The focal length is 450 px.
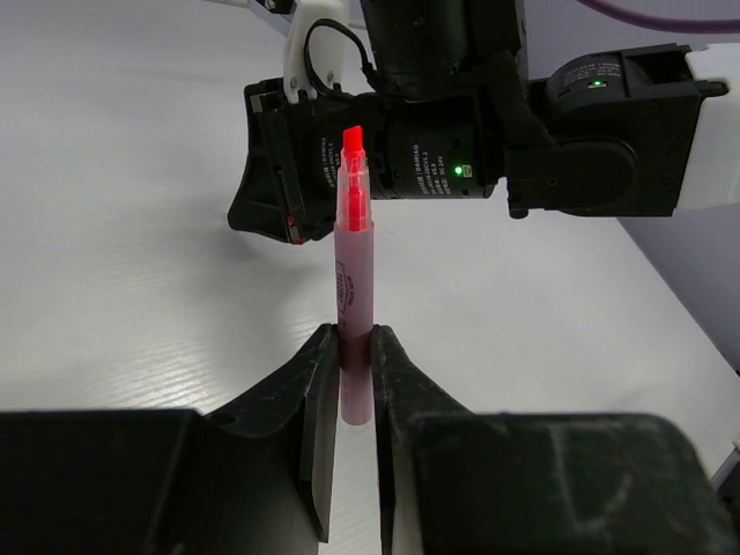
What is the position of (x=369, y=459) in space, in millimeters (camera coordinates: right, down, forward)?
(-3, 119, 307)

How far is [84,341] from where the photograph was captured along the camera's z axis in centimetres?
26.7

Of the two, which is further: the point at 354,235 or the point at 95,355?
the point at 95,355

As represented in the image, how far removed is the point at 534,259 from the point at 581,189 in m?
0.342

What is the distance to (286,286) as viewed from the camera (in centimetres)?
35.3

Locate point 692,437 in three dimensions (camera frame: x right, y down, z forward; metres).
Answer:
(0.341, 0.164, 0.478)

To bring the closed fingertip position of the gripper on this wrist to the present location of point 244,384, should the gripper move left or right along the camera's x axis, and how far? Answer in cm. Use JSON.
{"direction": "left", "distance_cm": 7.9}

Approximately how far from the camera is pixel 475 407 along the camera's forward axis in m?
0.372

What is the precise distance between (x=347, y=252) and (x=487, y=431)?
0.096 metres

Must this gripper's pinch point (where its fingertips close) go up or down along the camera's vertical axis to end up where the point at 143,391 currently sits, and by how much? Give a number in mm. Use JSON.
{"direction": "down", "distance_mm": 47}

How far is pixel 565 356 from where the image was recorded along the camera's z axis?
18.04 inches

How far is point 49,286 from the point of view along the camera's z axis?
0.275 m

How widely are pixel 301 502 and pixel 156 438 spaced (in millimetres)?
45

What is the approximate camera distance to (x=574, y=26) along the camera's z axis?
739 millimetres

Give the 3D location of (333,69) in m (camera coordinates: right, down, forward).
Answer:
(-0.025, -0.132, 0.278)

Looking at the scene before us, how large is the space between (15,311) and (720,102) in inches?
14.37

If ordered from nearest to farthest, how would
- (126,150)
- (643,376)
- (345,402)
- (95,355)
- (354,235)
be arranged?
1. (354,235)
2. (345,402)
3. (95,355)
4. (126,150)
5. (643,376)

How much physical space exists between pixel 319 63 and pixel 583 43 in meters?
0.655

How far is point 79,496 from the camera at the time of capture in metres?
0.030

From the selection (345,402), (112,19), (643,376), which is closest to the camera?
(345,402)

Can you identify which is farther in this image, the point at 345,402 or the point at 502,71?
the point at 502,71

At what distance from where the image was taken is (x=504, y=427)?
0.033 metres

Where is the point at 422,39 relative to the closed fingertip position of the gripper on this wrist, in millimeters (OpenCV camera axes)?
(27, -122, 45)

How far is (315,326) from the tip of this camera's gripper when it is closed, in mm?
200

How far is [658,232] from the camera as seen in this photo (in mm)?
697

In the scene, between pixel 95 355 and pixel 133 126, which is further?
pixel 133 126

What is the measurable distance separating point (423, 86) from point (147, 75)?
32.2 cm
